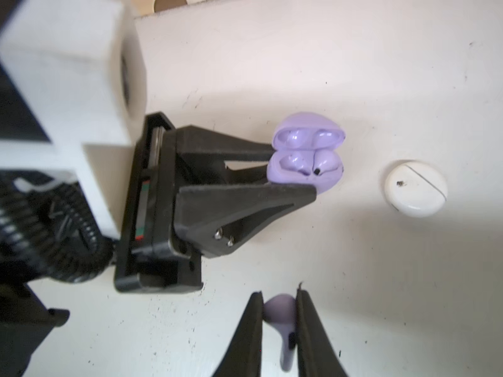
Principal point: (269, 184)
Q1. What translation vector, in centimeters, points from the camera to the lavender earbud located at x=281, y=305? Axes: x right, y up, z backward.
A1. [0.1, -4.8, -8.8]

